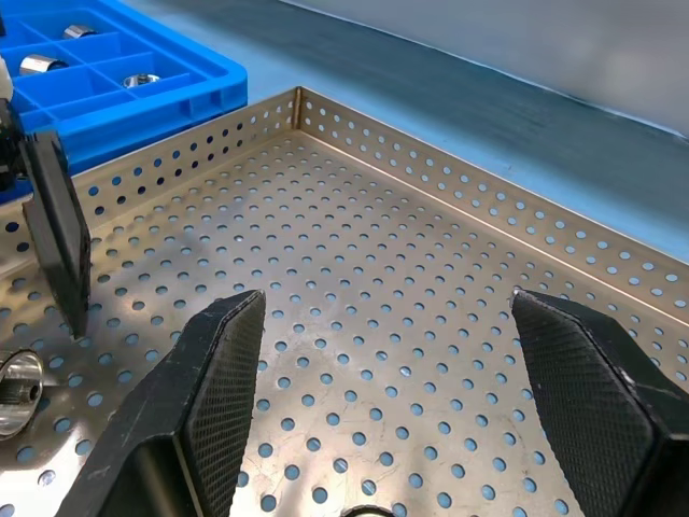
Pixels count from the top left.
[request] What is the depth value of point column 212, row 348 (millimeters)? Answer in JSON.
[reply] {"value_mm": 73}
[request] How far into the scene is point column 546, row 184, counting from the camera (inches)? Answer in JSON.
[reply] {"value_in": 15.1}
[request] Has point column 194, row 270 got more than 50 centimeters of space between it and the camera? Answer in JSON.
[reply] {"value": false}
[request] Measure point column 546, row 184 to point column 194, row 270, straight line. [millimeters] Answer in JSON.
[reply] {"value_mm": 314}
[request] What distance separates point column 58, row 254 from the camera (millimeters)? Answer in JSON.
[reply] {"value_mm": 156}
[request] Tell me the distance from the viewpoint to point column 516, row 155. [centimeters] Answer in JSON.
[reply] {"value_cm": 41.2}
